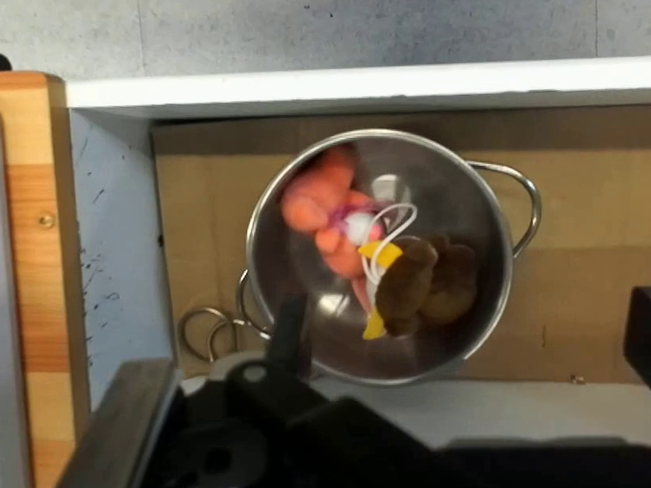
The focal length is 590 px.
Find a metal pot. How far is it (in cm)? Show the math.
Pixel: (412, 172)
Opposite edges: (253, 212), (505, 300)
Apparent span = √((505 - 253)² + (300 - 212)²) = 267 px
True span ≈ 12.1 cm
Distance from the camera = focal length × true span / apparent span = 590 × 12.1 / 267 = 26.7 cm
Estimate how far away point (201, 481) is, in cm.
10.2
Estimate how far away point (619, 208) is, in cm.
30.1
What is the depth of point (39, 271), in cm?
25.1
